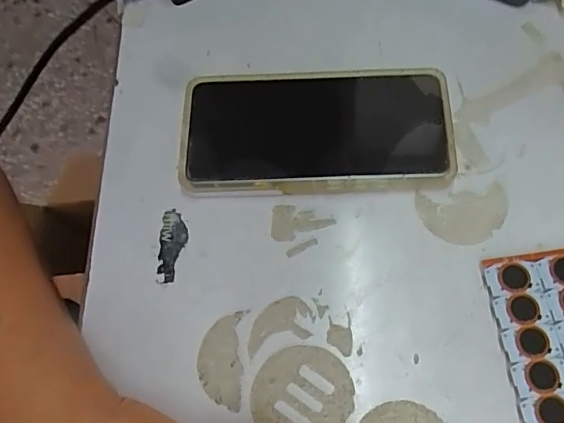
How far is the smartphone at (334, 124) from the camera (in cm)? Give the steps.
Opposite edges: (182, 136), (453, 128)
Real size parallel to the image plane ≈ 17.1 cm
Apparent size = sqrt((453 - 182)^2 + (136 - 128)^2) = 271 px
Focal length ≈ 490 px
Distance = focal length * real size / apparent size = 490 * 17.1 / 271 = 30.9 cm
